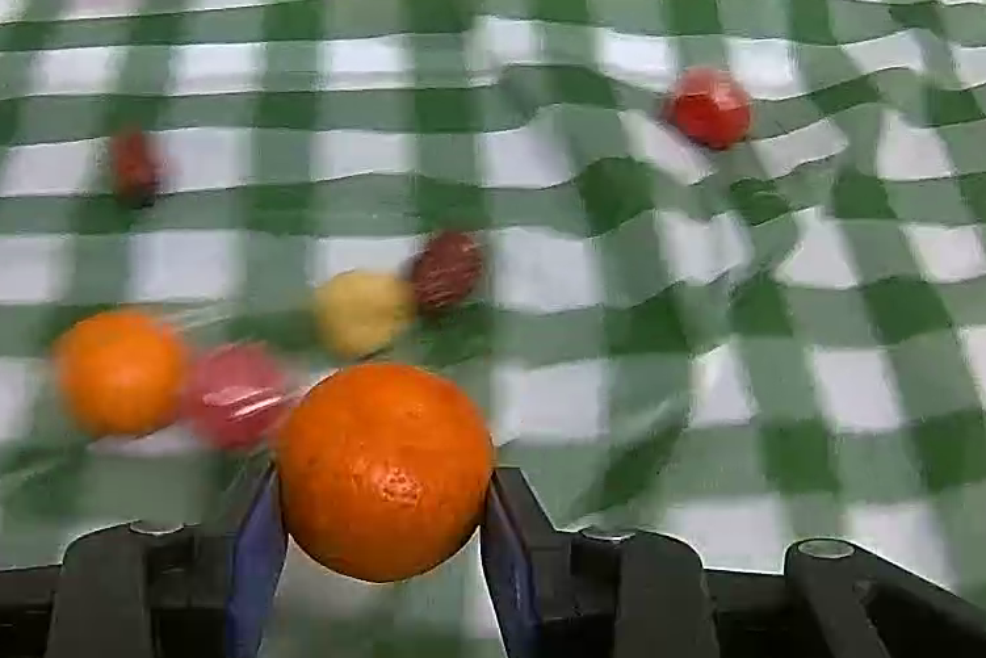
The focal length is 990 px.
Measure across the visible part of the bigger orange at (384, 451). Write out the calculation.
True size ≈ 3.3 cm
Edges: (384, 363), (384, 582)
Apparent size = 582 - 363 = 219 px
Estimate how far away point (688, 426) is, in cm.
26.7
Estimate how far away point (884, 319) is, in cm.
30.1
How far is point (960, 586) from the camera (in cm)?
23.2
